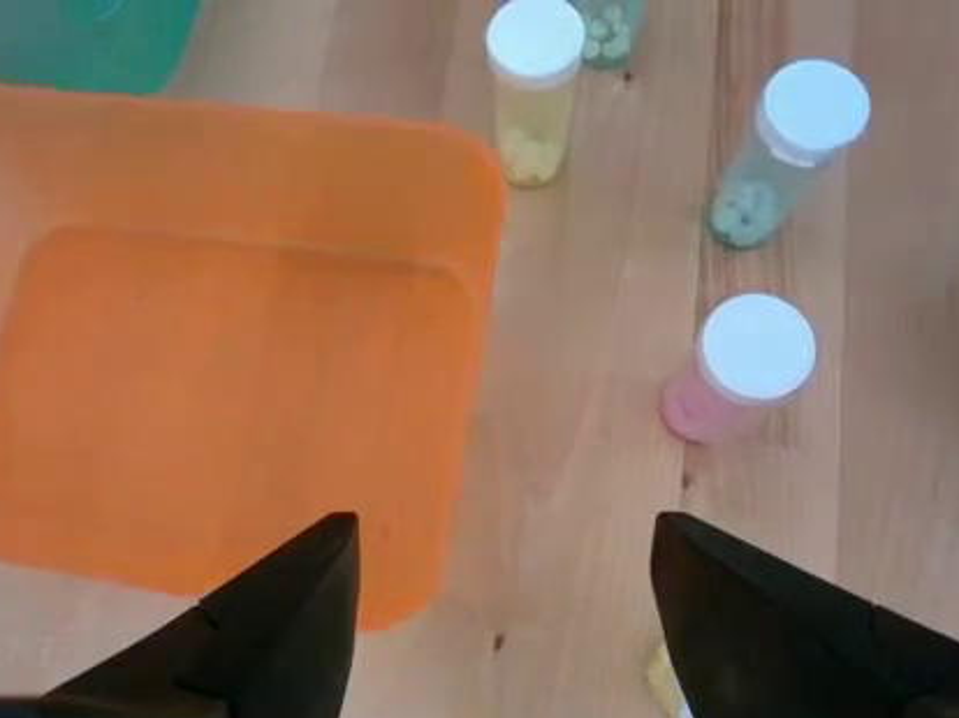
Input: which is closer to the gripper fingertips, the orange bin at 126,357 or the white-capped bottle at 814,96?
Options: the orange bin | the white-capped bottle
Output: the white-capped bottle
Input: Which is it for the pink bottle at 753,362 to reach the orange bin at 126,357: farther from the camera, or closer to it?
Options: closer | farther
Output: farther
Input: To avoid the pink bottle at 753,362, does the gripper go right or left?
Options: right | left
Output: left
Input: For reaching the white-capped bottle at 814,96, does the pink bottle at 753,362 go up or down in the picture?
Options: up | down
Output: up
